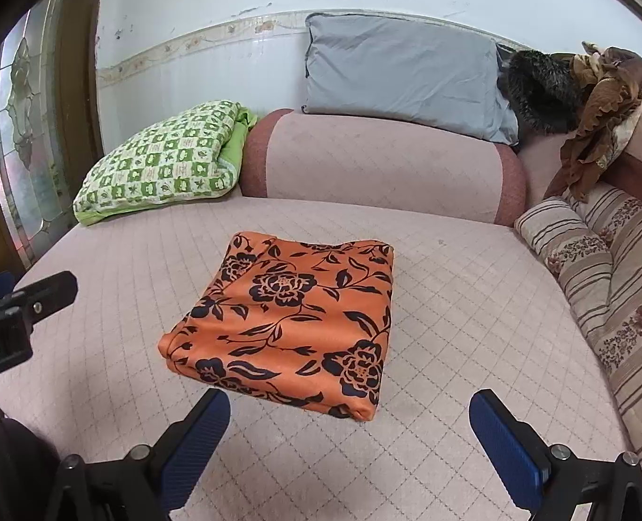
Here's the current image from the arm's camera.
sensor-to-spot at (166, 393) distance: 27.2 centimetres
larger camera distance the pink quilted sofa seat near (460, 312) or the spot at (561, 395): The pink quilted sofa seat near (460, 312)
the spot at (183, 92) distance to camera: 94.0 centimetres
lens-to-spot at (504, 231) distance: 65.4 centimetres
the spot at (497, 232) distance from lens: 64.2 centimetres
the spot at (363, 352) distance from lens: 28.3 centimetres
